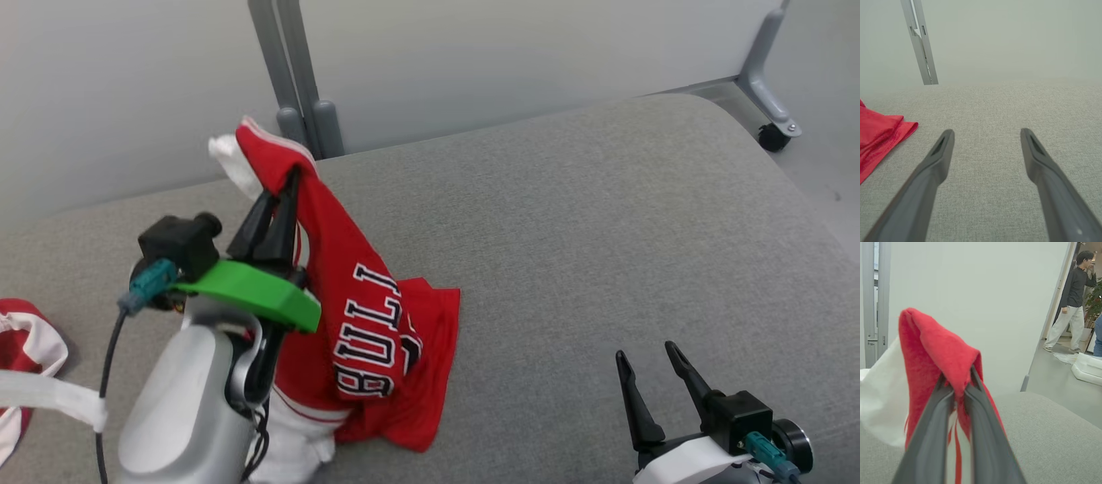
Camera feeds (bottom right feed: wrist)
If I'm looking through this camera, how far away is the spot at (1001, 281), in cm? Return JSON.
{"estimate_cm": 82.1}
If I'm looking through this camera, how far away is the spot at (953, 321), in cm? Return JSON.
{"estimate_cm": 73.3}
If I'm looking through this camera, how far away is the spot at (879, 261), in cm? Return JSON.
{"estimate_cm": 48.0}
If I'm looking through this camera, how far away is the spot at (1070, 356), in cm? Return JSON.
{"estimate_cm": 303.3}
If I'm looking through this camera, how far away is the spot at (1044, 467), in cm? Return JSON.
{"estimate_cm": 36.2}
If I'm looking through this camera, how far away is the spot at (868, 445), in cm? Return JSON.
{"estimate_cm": 29.4}
